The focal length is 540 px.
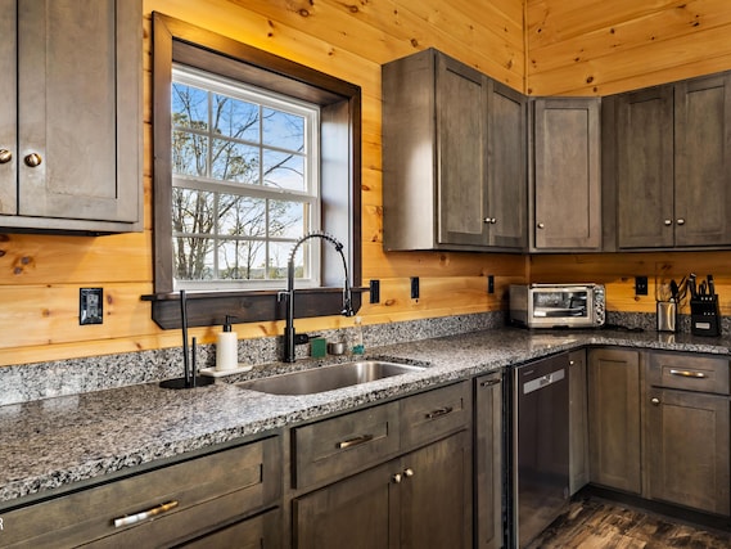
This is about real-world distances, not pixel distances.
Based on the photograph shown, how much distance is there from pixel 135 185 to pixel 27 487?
0.80 metres

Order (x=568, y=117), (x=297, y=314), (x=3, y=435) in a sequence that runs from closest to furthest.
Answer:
(x=3, y=435) < (x=297, y=314) < (x=568, y=117)

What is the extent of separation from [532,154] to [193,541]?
285 cm

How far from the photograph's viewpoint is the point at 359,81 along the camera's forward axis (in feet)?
8.58

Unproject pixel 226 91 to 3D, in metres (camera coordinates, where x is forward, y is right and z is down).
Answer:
(2.22, -0.57, -0.75)

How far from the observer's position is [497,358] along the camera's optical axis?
7.51ft

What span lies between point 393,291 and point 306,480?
4.74 ft

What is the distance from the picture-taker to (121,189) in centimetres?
142

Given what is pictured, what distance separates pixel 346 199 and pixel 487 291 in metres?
1.37

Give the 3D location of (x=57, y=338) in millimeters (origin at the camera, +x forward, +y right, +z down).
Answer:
(1589, -917, 191)

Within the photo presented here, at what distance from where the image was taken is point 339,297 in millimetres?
2448

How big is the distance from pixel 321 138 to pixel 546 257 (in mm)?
2003

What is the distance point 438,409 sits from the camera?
1.95 m

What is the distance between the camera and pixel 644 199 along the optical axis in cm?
313

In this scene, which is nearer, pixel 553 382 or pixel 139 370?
pixel 139 370

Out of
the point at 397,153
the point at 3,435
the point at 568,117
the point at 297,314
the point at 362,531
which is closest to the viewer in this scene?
the point at 3,435

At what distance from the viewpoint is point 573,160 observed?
3296 mm

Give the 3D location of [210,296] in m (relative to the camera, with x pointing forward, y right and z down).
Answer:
(1.95, -0.56, 0.08)

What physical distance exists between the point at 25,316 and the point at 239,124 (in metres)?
1.16

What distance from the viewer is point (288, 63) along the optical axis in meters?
2.24

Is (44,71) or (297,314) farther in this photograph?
(297,314)

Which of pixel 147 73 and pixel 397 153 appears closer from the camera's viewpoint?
pixel 147 73

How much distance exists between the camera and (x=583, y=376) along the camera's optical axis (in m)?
2.96
